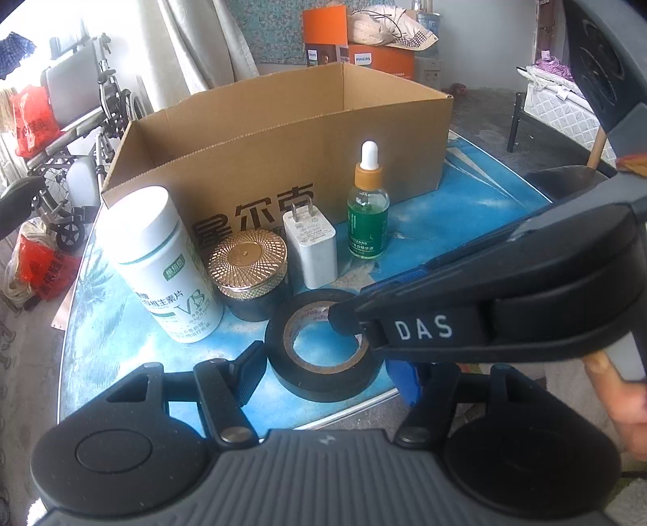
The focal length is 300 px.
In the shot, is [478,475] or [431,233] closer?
[478,475]

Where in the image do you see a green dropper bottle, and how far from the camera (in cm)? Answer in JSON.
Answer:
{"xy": [368, 211], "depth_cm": 21.7}

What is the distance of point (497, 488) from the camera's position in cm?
3.9

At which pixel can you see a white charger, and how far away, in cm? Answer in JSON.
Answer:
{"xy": [311, 247], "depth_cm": 20.6}

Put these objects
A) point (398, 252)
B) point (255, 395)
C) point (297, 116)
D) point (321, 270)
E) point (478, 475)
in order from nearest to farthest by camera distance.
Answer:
point (478, 475) < point (255, 395) < point (321, 270) < point (398, 252) < point (297, 116)

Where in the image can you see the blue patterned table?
(445, 243)

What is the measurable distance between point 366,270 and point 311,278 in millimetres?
54

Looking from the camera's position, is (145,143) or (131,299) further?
(145,143)

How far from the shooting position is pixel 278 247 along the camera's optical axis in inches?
8.06

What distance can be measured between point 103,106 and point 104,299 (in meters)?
1.203

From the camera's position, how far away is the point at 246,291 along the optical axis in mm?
189

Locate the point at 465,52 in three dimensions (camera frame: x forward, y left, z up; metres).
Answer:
(2.001, -1.293, 2.045)

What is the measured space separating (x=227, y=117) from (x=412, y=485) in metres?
0.440

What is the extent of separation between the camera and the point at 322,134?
215 millimetres

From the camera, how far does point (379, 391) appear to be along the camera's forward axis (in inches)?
7.28

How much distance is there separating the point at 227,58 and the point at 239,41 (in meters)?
0.107

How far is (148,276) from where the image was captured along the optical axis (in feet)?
0.521

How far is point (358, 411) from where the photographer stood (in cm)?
17.9

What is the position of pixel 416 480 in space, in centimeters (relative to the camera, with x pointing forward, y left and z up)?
(4.6, -1.7, -3.9)

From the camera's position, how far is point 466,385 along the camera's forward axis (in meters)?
0.083

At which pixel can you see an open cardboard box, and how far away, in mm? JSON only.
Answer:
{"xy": [283, 134], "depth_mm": 201}

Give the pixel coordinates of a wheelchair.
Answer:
[81,134]

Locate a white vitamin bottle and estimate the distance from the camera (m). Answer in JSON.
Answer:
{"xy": [162, 267], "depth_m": 0.161}
